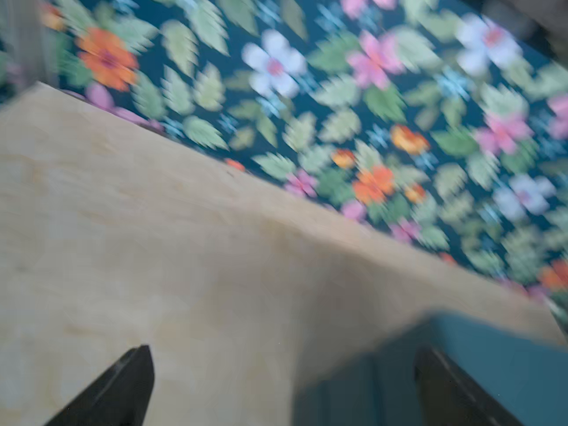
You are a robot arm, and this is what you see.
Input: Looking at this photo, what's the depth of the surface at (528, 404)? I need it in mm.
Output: About 180 mm.
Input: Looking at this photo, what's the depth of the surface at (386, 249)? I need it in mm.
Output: About 596 mm.
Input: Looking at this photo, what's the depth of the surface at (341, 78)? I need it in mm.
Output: About 440 mm.
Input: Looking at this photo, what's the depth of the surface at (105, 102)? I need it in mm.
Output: About 509 mm.
